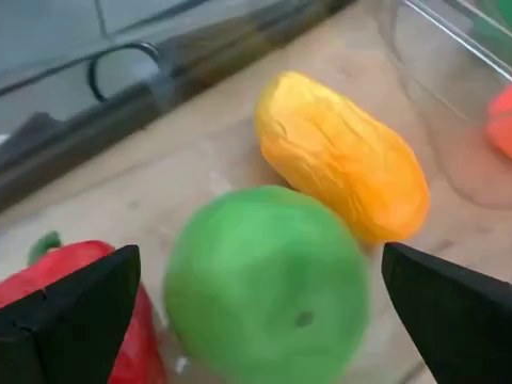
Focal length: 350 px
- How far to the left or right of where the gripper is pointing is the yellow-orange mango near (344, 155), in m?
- It's 0.046 m right.
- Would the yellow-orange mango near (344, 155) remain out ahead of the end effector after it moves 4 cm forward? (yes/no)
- yes
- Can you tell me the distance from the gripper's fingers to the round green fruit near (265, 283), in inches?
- About 0.4 in from the round green fruit near (265, 283).
